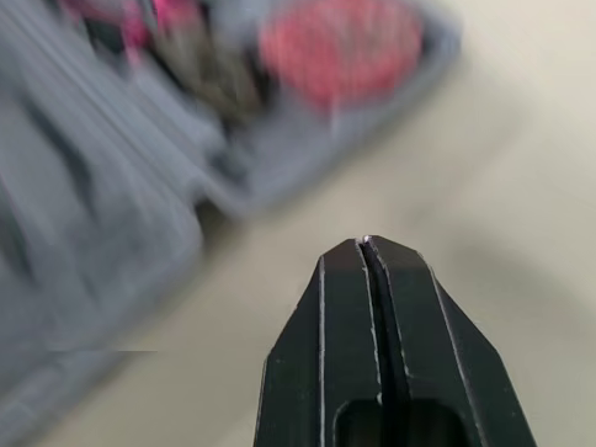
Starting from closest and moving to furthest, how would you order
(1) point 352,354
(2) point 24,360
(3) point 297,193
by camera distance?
(1) point 352,354
(2) point 24,360
(3) point 297,193

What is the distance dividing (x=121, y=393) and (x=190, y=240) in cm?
5.1

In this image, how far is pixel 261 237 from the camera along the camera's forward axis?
169 millimetres

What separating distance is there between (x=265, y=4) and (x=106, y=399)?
165mm

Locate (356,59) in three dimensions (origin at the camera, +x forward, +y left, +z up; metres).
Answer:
(0.184, -0.022, 0.063)

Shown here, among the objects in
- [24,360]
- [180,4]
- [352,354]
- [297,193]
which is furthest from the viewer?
[180,4]

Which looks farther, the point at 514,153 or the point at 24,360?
the point at 514,153

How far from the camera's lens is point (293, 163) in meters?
0.17

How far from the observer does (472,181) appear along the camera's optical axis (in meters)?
0.18

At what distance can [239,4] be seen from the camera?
0.21 meters

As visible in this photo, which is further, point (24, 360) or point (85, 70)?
point (85, 70)

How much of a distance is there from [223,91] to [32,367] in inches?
4.37

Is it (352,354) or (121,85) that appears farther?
(121,85)

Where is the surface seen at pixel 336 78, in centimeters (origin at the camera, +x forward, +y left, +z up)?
(18.0, -1.4, 5.4)

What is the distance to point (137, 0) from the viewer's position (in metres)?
0.20

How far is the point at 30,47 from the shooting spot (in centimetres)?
19.2

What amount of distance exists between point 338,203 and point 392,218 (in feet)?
0.07

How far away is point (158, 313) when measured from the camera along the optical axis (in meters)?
0.15

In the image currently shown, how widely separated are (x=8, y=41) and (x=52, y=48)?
0.79 inches

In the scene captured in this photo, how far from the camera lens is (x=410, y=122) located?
0.19 metres

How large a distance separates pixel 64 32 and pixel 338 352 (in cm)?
19.1

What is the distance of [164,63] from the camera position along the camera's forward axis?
0.618 feet

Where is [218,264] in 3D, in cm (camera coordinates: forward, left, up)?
(16.0, 2.6, -1.4)
